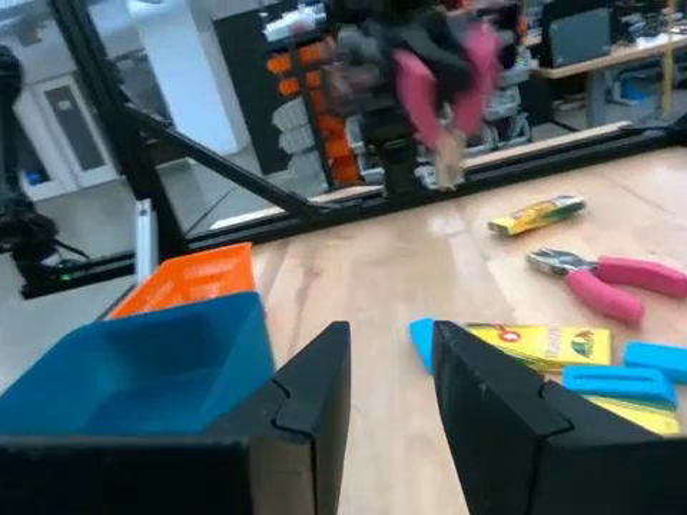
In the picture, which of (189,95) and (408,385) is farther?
(189,95)

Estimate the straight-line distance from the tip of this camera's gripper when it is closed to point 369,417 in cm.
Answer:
21.9

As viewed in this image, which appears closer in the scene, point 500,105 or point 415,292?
point 415,292

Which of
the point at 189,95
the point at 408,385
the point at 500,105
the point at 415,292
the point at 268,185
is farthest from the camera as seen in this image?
the point at 189,95

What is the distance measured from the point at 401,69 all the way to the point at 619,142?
0.440 meters

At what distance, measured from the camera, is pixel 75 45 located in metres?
0.589

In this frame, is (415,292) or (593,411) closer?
(593,411)

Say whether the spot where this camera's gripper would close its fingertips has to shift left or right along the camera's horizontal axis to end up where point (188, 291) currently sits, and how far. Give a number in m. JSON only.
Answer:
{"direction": "left", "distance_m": 0.197}

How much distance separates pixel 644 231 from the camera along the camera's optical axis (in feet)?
1.417

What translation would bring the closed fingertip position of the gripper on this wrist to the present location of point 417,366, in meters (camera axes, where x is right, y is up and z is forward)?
(0.044, -0.062, 0.235)

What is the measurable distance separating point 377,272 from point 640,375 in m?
0.279

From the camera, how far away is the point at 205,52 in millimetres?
4226

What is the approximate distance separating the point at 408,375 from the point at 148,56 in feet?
15.489

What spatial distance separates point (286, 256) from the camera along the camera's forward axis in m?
0.620

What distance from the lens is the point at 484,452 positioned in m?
0.075

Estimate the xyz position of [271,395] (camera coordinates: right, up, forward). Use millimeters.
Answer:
(-11, -20, 68)

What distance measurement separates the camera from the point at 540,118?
3.356 m

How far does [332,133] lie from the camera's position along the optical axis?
8.492 feet

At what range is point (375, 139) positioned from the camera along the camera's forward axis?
611 millimetres

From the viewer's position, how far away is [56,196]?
4.156 metres

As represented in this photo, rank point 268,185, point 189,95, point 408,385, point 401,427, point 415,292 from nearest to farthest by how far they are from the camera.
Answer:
point 401,427, point 408,385, point 415,292, point 268,185, point 189,95

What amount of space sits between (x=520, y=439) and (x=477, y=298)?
0.355 meters

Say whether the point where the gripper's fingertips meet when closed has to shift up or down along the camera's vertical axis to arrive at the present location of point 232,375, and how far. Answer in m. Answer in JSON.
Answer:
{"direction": "down", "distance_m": 0.055}

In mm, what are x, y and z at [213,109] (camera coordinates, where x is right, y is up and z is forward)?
(-1235, 1412, 4421)

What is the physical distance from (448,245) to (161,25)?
4.534 meters

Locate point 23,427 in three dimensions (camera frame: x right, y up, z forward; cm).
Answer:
(-23.5, -12.5, 33.8)

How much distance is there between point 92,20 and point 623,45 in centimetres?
224.4
